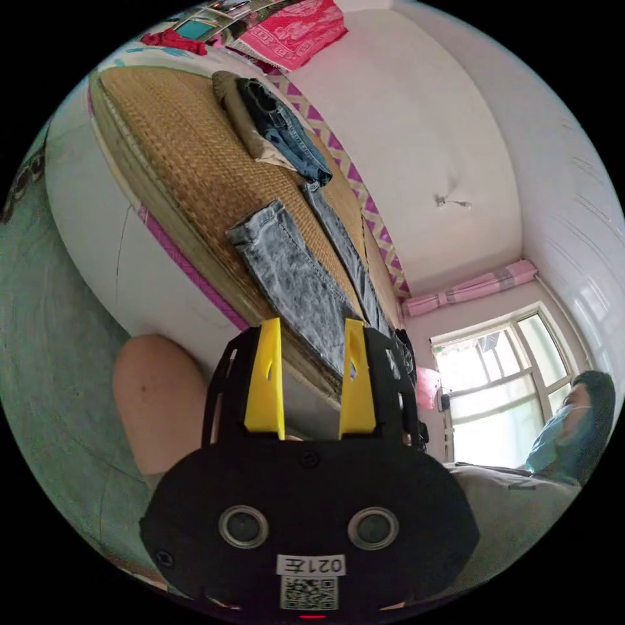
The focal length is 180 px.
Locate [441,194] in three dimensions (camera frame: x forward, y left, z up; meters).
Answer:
(1.698, -1.587, 1.558)

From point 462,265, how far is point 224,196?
3.250m

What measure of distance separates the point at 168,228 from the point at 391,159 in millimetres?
2450

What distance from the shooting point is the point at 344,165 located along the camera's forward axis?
1.693 metres

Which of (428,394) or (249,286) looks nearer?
(249,286)

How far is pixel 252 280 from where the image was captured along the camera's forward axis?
25.5 cm

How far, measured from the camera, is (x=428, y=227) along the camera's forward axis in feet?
6.758

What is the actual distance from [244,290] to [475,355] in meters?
2.895

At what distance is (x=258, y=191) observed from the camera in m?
0.333

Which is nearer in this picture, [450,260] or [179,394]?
[179,394]

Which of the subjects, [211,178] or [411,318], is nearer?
[211,178]

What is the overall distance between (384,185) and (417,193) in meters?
0.443

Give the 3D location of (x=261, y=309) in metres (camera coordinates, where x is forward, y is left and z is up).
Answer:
(0.266, 0.082, 0.011)

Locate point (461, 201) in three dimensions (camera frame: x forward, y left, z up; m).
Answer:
(1.662, -1.916, 1.518)

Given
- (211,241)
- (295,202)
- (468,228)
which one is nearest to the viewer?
(211,241)

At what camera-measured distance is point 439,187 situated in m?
1.648

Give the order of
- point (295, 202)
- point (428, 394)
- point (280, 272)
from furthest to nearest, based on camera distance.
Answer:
1. point (428, 394)
2. point (295, 202)
3. point (280, 272)

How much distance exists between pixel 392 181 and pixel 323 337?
2.367 meters

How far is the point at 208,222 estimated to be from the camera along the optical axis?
20.7 cm

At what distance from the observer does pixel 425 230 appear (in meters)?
2.100

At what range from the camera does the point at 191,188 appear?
185 millimetres

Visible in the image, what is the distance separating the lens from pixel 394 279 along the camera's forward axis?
2746 millimetres

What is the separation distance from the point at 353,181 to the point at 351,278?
6.230 ft
